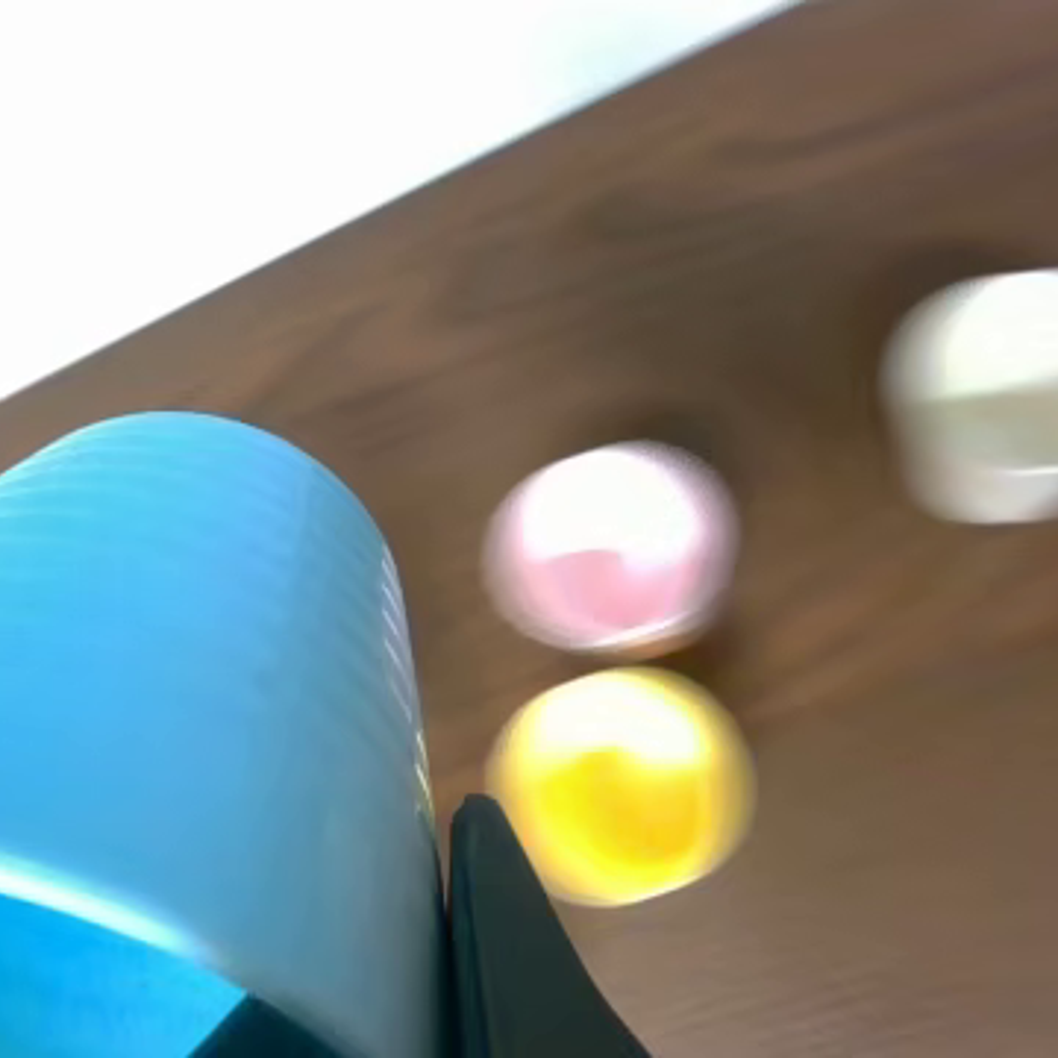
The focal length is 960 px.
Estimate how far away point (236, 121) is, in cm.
45.4
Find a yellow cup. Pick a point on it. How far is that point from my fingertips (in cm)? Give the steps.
Where the fingertips would meet: pixel (418, 875), depth ≈ 9.5 cm
Yellow cup: pixel (621, 777), depth ≈ 35.3 cm
Ahead = object depth - fingertip depth = 35.3 - 9.5 = 25.8 cm
Right of the fingertips ≈ 7.5 cm
Down from the fingertips ≈ 5.9 cm
Straight-line distance = sqrt(ahead^2 + right^2 + down^2) = sqrt(25.8^2 + 7.5^2 + 5.9^2) = 27.5 cm
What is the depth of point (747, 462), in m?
0.432
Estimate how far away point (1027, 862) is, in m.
0.343
